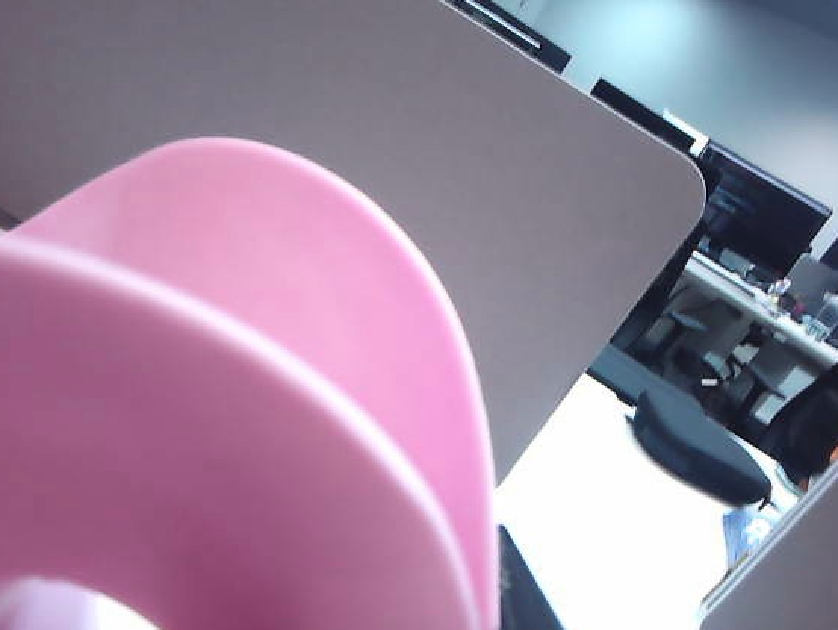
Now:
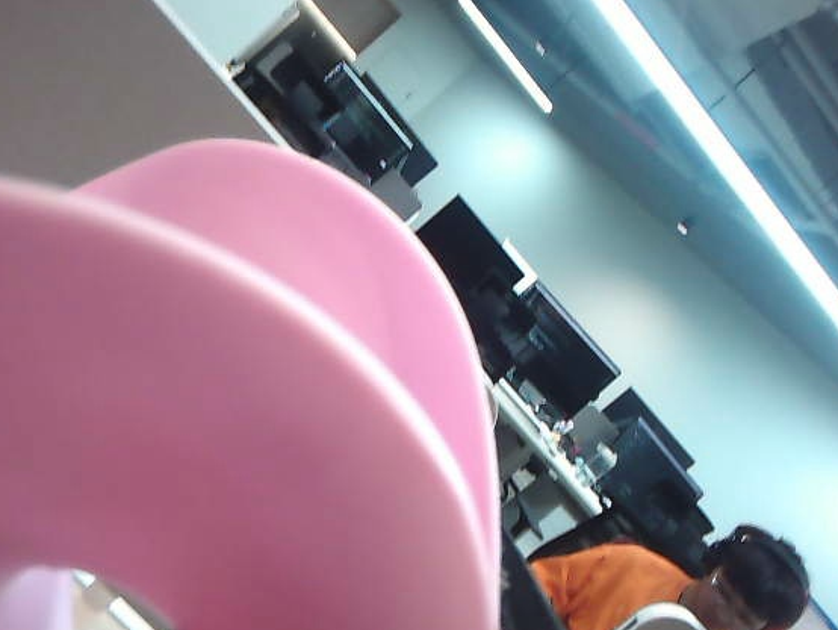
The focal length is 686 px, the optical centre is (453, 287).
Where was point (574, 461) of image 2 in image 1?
[799, 319]
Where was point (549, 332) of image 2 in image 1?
[739, 191]
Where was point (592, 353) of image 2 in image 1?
[795, 201]
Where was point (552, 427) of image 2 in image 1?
[767, 290]
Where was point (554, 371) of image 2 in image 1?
[755, 231]
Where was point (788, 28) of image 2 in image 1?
out of view
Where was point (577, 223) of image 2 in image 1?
[739, 71]
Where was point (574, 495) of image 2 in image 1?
[808, 353]
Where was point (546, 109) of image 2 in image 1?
out of view
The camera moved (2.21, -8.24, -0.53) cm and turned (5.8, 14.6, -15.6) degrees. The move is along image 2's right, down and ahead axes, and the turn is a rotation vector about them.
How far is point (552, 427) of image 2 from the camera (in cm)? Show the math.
In image 1: (767, 290)
Lens distortion: small
Without the rotation = (767, 290) rotated by (-5.8, -14.6, 15.6) degrees = (558, 413)
Shift in y = 413 - 427 = -14 px
Pixels from centre = 413 - 287 = 126 px
Depth = (focal length * move down - pixels from centre * move ahead) / shift = (686 * (-8.24) - 126 * (-0.53)) / (-14) = (-5652.64 - (-66.78)) / (-14) = -5585.86 / (-14) = 399.0 cm
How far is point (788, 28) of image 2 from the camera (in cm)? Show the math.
In image 1: out of view, so can't triangulate
Depth ~ 356.9 cm
